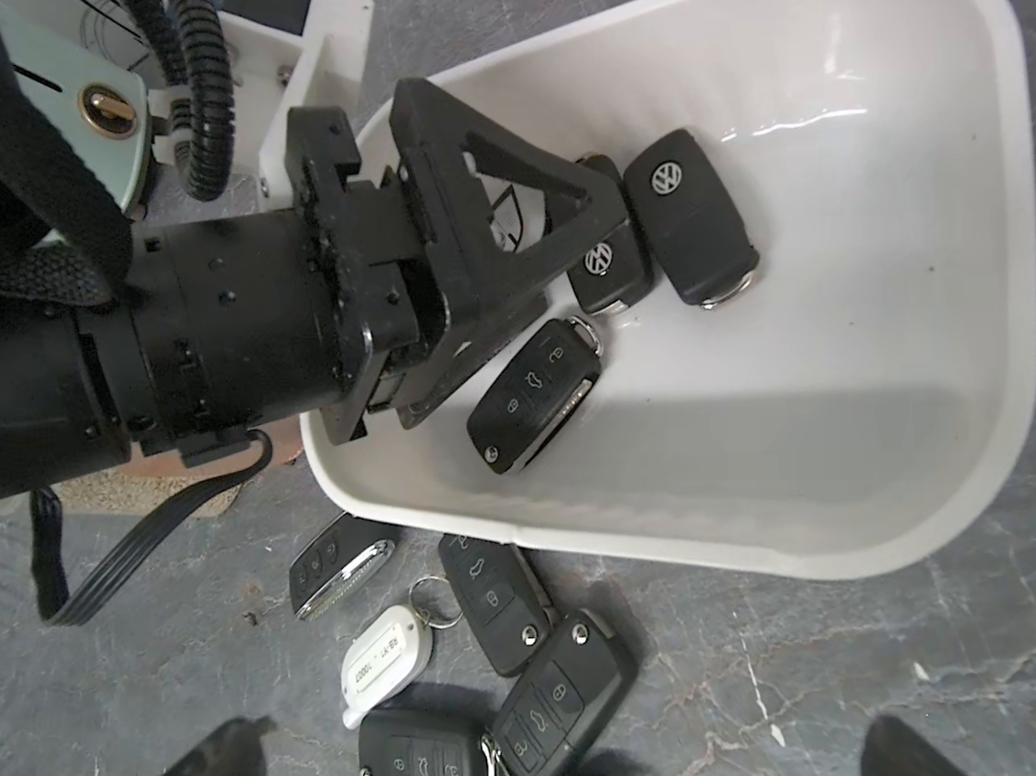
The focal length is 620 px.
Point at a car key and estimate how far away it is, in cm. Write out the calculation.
Pixel: (572, 687)
Endpoints: (521, 675), (600, 732)
Apparent span = √((600 - 521)² + (732 - 675)²) = 97 px
True span ≈ 3.5 cm
Depth = focal length · true span / apparent span = 620 · 3.5 / 97 = 22.4 cm
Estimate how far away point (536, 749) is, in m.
0.227
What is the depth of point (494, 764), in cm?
24.2
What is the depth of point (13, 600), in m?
0.510
